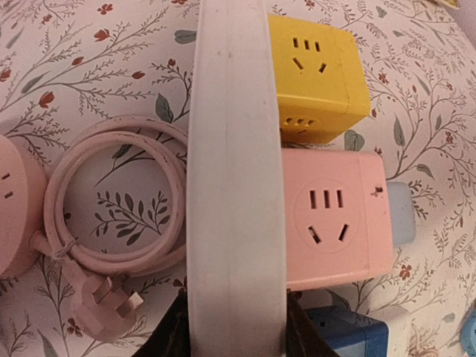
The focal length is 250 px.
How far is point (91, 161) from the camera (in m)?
0.153
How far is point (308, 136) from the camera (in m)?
0.151
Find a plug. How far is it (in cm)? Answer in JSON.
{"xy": [321, 85], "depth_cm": 11.4}
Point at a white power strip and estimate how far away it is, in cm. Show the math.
Position in the image: (235, 198)
Opposite edges: (187, 179), (281, 177)
Size in the image = √((281 − 187)² + (179 − 177)²) = 94 px
Physical size ≈ 2.9 cm
Distance from the camera = focal length × physical size / size in the image = 250 × 2.9 / 94 = 7.7 cm
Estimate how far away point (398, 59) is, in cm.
22.6
